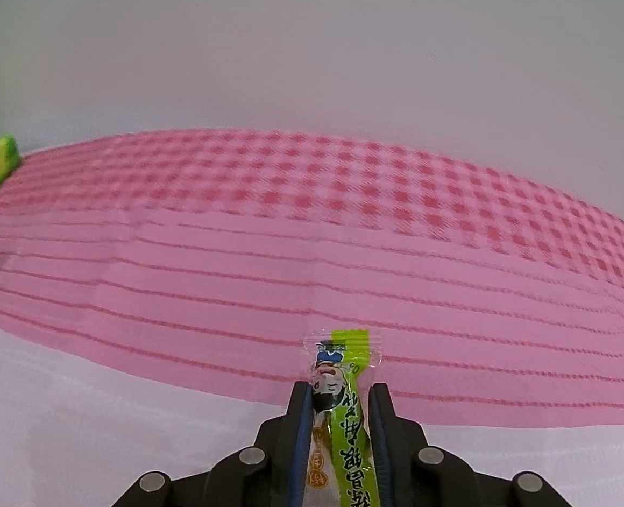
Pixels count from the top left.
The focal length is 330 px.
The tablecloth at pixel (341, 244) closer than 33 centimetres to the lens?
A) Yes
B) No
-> A)
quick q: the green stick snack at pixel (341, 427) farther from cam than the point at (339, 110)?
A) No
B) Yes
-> A)
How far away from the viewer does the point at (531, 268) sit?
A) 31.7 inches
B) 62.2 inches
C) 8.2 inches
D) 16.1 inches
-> C)
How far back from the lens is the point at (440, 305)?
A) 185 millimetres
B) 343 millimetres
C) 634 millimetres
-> A)
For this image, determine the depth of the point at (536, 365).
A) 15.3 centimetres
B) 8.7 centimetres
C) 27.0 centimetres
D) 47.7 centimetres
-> A)
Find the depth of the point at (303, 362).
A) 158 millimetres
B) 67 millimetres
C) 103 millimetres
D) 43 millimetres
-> A)
